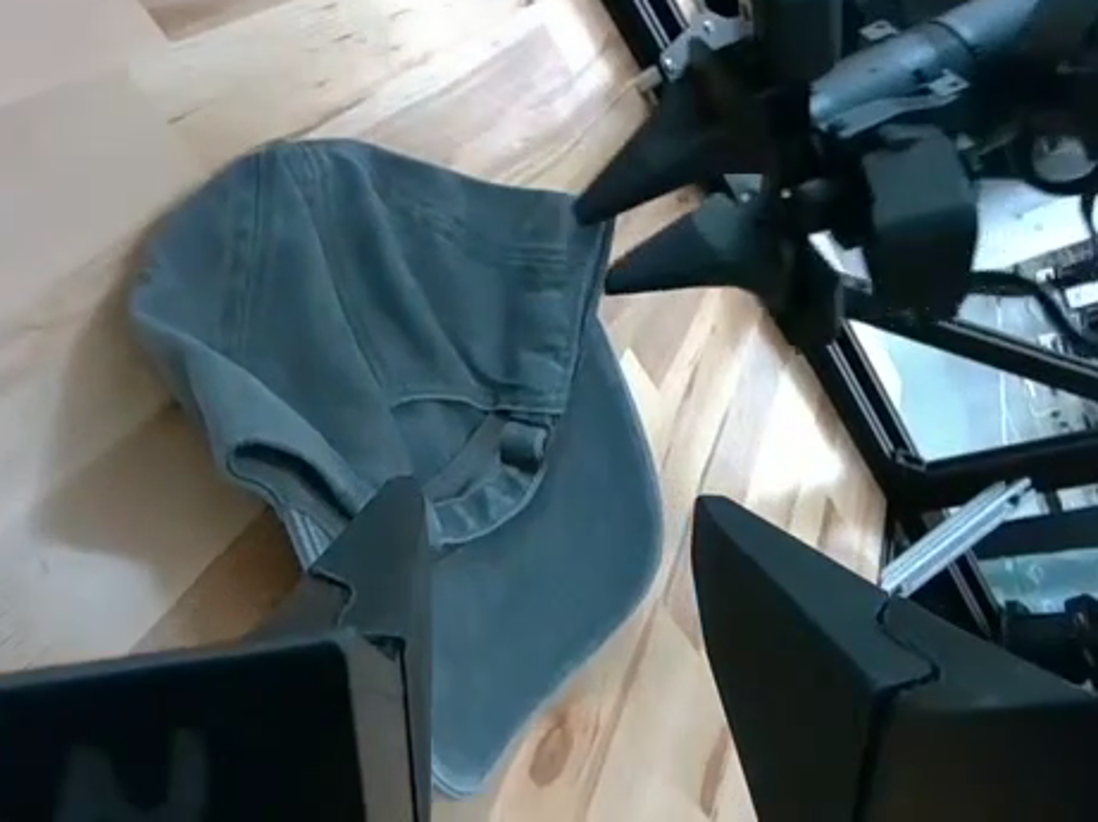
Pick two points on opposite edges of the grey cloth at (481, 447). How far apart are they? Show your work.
Physical span ≈ 23.4 cm
Endpoints: (277, 146), (609, 635)
Apparent span = sqrt((609 - 277)^2 + (635 - 146)^2) = 591 px
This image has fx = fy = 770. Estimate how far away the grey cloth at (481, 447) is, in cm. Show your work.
Depth = focal length * physical span / apparent span = 770 * 23.4 / 591 = 30.5 cm
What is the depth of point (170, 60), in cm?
27.2
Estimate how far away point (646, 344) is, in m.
0.471
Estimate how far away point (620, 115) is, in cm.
52.9
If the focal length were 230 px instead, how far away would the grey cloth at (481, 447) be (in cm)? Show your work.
Depth = focal length * physical span / apparent span = 230 * 23.4 / 591 = 9.1 cm
